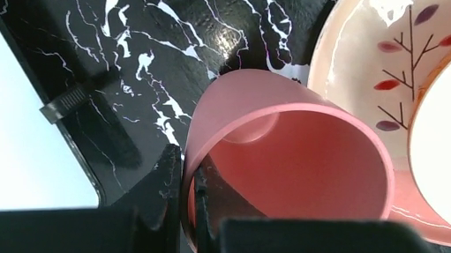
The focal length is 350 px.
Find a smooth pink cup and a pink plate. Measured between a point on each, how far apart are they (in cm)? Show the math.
Smooth pink cup: pixel (301, 159), depth ~ 18.4 cm
Pink plate: pixel (407, 9), depth ~ 18.8 cm
Gap in the image plane ~ 10.2 cm
Depth gap = 18.8 - 18.4 = 0.4 cm
Total distance = sqrt(gap in the image plane**2 + depth gap**2) = sqrt(10.2**2 + 0.4**2) = 10.2 cm
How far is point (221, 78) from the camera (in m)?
0.219
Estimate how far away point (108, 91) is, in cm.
25.7
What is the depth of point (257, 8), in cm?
21.3
